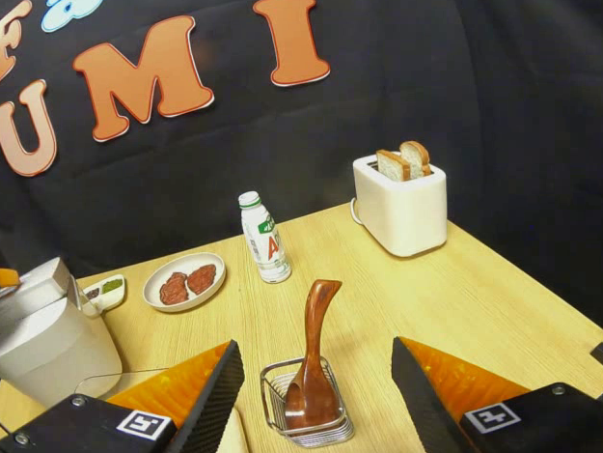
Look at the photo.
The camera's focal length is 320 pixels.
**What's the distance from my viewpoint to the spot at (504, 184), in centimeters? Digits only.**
79.8

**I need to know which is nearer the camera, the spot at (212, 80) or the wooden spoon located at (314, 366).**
wooden spoon located at (314, 366)

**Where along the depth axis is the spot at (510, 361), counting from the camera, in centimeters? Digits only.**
28.8

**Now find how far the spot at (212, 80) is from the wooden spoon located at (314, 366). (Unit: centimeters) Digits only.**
75.4

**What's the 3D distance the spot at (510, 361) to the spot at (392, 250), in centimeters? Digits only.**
32.2

